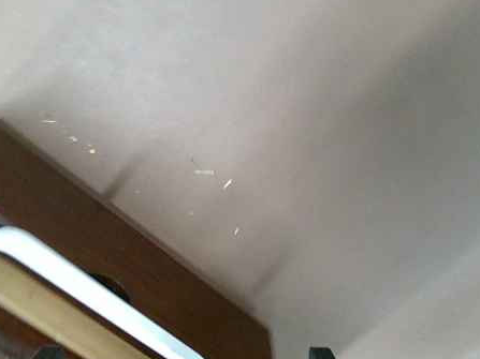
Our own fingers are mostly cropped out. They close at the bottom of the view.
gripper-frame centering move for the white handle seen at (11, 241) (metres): 0.101 left and 0.034 up
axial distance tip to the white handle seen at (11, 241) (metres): 0.065
